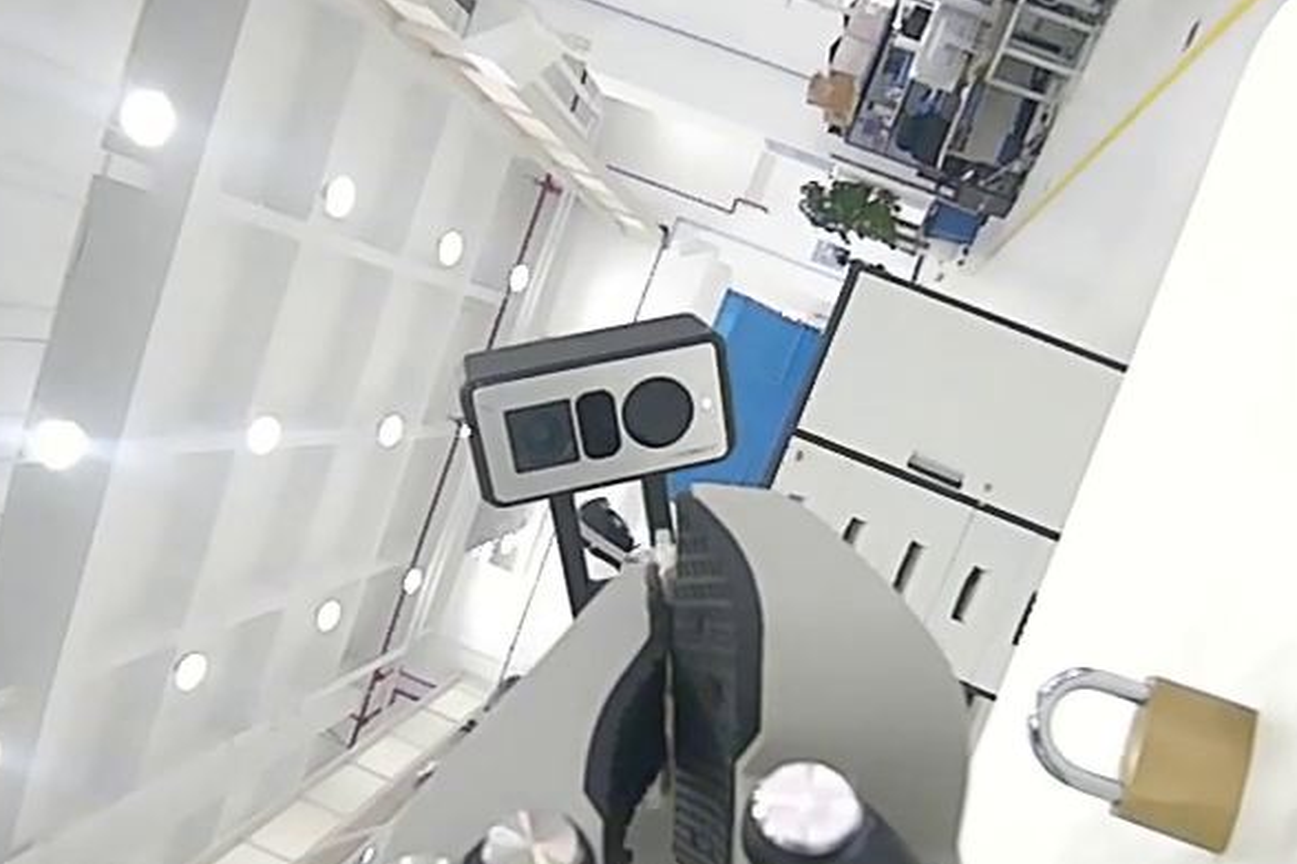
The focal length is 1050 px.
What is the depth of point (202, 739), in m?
5.722
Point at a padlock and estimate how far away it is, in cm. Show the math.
Location: (1189, 747)
Opposite edges: (1118, 815), (1162, 678)
Size in pixels = √((1162 − 1118)² + (815 − 678)²) = 144 px
Actual size ≈ 4.3 cm
Distance = focal length × actual size ÷ size in pixels = 1050 × 4.3 ÷ 144 = 31.4 cm
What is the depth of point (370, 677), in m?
6.831
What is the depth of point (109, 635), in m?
4.700
